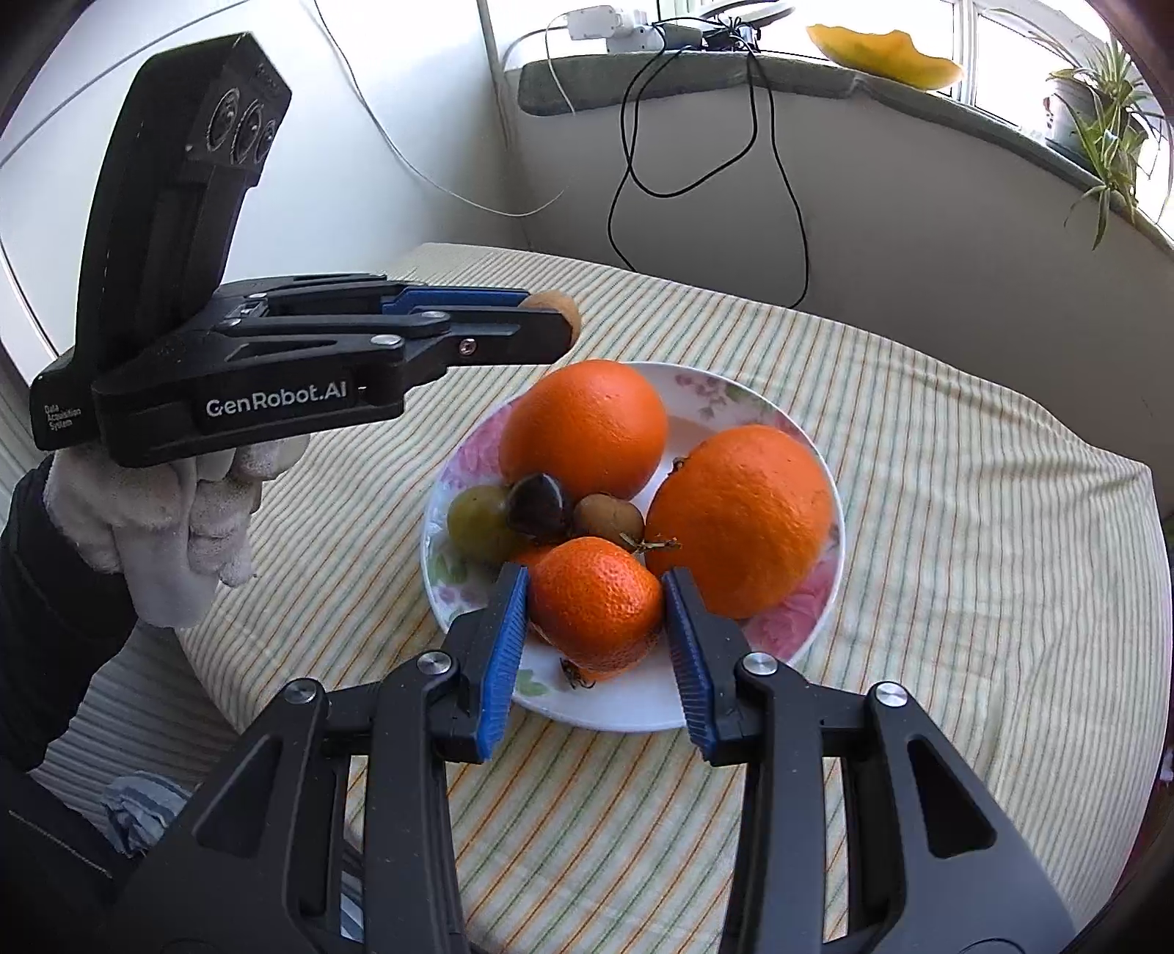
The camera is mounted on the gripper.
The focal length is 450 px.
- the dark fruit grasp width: 25 millimeters.
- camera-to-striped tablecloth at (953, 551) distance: 173 millimeters.
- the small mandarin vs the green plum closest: The small mandarin.
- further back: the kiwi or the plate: The kiwi.
